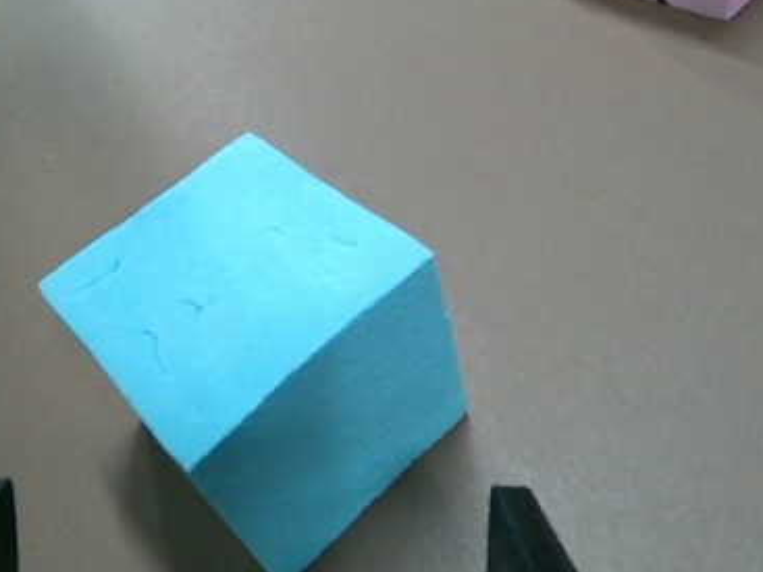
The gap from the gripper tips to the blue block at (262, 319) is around 4 centimetres.
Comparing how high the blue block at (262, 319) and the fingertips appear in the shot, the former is higher.
